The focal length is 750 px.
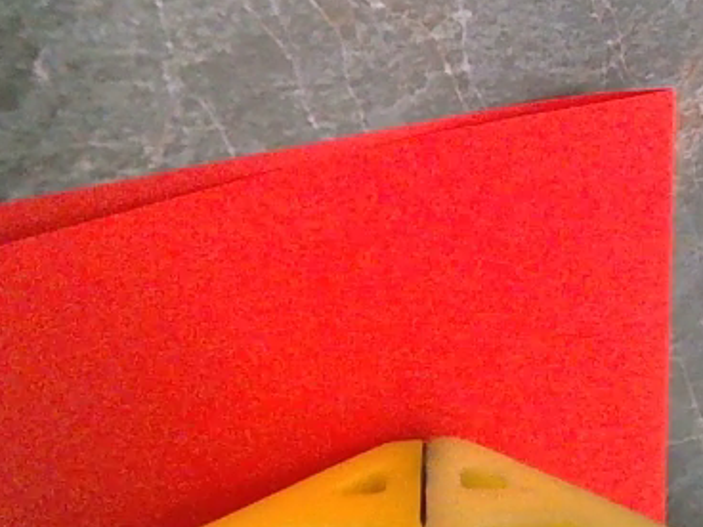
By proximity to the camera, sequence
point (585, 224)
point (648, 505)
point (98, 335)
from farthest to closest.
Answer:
point (648, 505)
point (585, 224)
point (98, 335)

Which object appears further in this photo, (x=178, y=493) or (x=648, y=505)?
(x=648, y=505)

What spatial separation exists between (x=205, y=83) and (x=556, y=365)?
58 mm

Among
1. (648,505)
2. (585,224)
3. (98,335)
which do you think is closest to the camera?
(98,335)

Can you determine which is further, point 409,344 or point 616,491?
point 616,491

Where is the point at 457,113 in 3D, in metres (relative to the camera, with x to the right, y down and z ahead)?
(0.012, -0.017, 0.086)

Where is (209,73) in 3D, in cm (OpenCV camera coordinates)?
(-1.3, -1.8, 7.2)

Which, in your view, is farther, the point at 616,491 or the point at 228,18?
the point at 616,491

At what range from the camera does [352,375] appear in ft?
0.276

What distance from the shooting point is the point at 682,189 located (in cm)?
10.7

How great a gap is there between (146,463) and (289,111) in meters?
0.037

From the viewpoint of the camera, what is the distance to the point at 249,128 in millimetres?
75

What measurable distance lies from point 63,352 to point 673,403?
0.300ft

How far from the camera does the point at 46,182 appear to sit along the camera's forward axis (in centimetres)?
6.8

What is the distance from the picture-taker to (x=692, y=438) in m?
0.122

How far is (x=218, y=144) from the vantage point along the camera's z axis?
0.074 m

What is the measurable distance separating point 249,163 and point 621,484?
0.077 m

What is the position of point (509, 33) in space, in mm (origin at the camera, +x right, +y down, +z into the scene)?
(19, -27, 86)

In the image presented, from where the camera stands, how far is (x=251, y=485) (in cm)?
8.3

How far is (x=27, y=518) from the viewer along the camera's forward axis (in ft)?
0.242

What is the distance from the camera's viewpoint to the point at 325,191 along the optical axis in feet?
0.251

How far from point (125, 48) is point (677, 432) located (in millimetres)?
101
